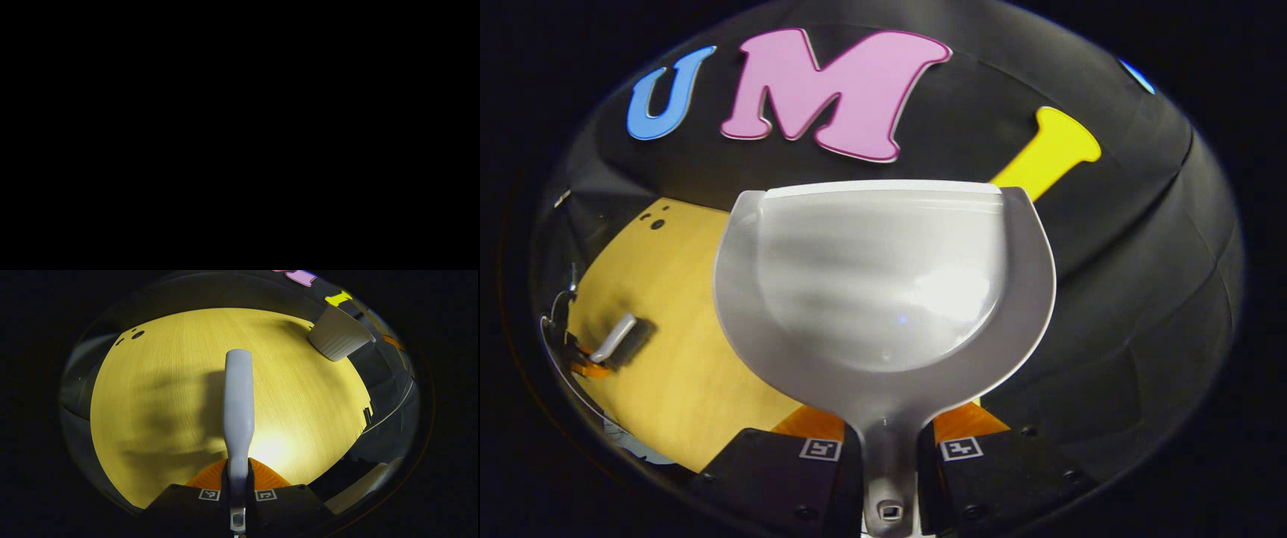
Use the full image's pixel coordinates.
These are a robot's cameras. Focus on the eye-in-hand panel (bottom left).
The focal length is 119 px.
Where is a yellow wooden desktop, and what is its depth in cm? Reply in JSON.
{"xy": [157, 392], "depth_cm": 16.3}
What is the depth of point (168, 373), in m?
0.176
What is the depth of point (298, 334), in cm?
30.2
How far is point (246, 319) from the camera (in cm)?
26.9
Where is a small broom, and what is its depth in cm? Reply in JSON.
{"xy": [238, 400], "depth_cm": 10.7}
